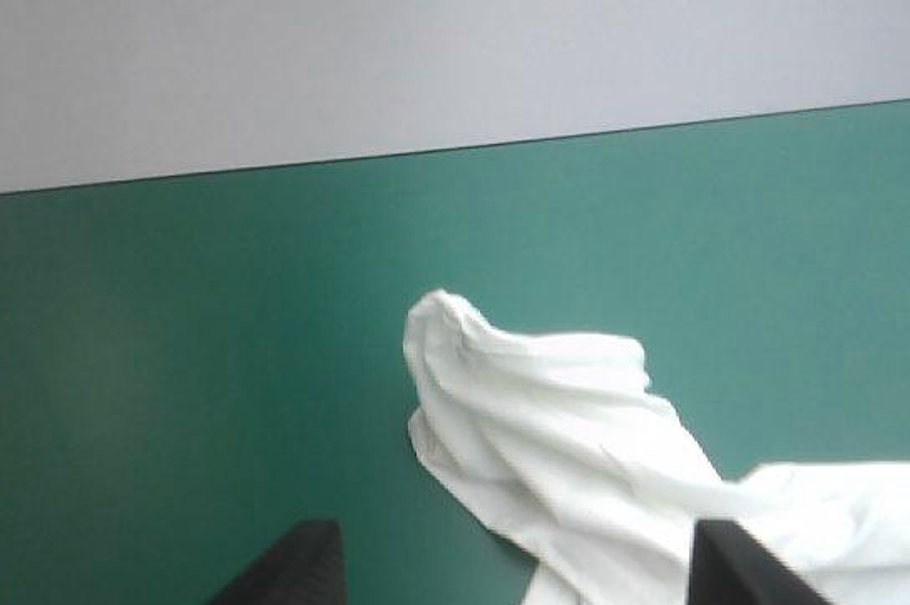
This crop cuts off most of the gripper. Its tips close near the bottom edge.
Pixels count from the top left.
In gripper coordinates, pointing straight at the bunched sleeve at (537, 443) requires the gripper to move down.
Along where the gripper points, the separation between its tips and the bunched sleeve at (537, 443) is 276 millimeters.
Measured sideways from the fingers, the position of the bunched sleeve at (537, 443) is 12 millimeters to the right.
